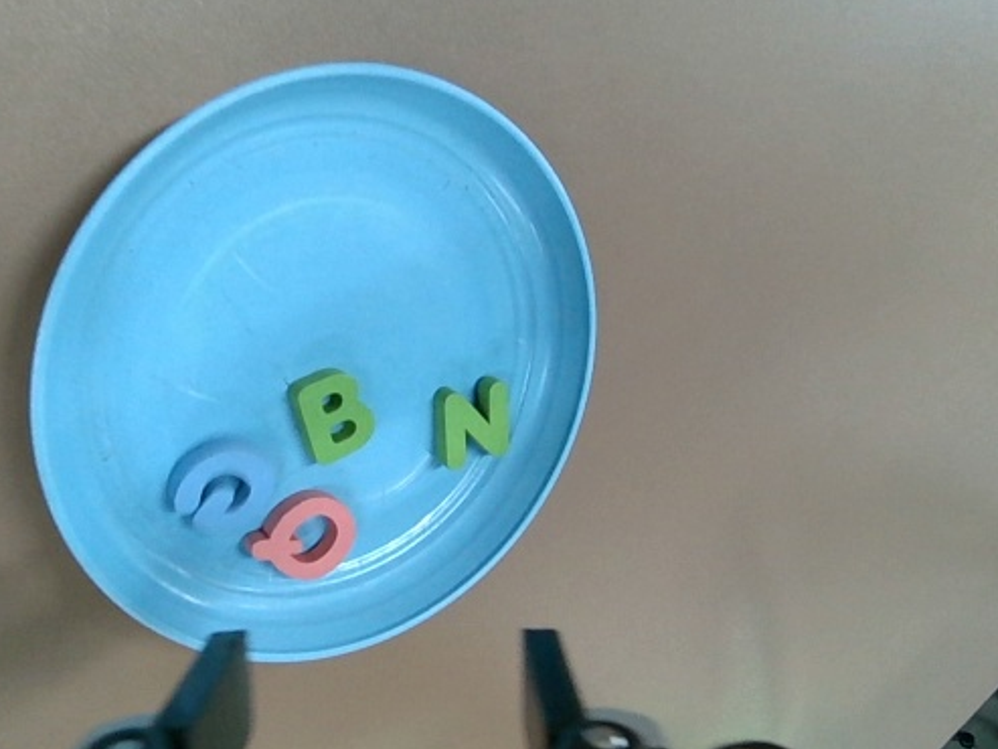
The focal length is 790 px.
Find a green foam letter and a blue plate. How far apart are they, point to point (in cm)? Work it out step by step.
Green foam letter: at (460, 418), depth ≈ 29.6 cm
Blue plate: at (353, 219), depth ≈ 25.9 cm
Gap across the image ≈ 7.7 cm
Depth gap = 29.6 - 25.9 = 3.7 cm
Total distance = sqrt(gap across the image^2 + depth gap^2) = sqrt(7.7^2 + 3.7^2) = 8.5 cm
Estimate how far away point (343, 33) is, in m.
0.245
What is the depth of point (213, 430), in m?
0.253
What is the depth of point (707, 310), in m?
0.370
